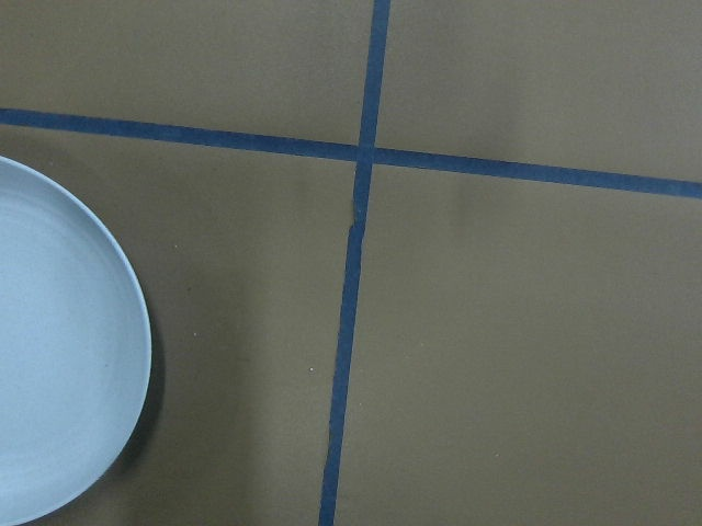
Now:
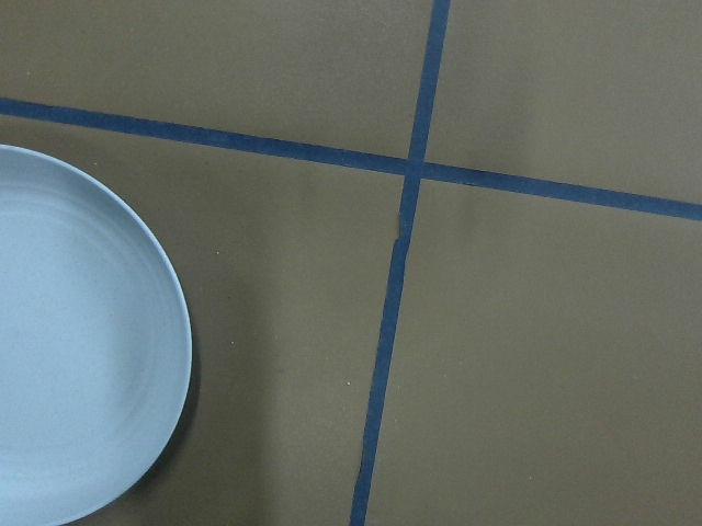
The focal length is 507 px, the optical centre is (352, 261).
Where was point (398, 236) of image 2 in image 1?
[353, 221]
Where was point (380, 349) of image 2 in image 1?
[341, 334]
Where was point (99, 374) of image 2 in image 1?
[64, 370]
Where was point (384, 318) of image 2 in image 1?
[343, 303]
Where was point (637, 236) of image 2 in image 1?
[590, 211]
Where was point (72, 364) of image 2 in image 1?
[37, 362]
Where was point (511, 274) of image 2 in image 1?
[467, 254]
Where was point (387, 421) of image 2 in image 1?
[352, 405]
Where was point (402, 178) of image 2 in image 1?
[353, 164]
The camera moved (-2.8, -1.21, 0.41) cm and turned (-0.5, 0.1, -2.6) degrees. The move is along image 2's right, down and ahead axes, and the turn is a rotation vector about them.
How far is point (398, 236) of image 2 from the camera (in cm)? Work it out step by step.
Match in image 1: (353, 221)
Lens distortion: small
With the camera's turn undone = (353, 221) rotated by (0.5, -0.1, 2.6) degrees = (354, 217)
Parallax in x = 354 − 398 = -44 px
Pixels from centre = 354 − 352 = 2 px
Depth = (focal length × move right − pixels from centre × move ahead) ÷ parallax = (507 × (-2.8) − 2 × 0.41) ÷ (-44) = (-1419.6 − 0.82) ÷ (-44) = -1420.42 ÷ (-44) = 32.3 cm
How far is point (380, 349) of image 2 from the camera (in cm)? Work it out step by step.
Match in image 1: (341, 334)
Lens distortion: small
With the camera's turn undone = (341, 334) rotated by (0.5, -0.1, 2.6) degrees = (337, 329)
Parallax in x = 337 − 380 = -43 px
Pixels from centre = 337 − 352 = -15 px
Depth = (focal length × move right − pixels from centre × move ahead) ÷ parallax = (507 × (-2.8) − (-15) × 0.41) ÷ (-43) = (-1419.6 − (-6.15)) ÷ (-43) = -1413.45 ÷ (-43) = 32.9 cm
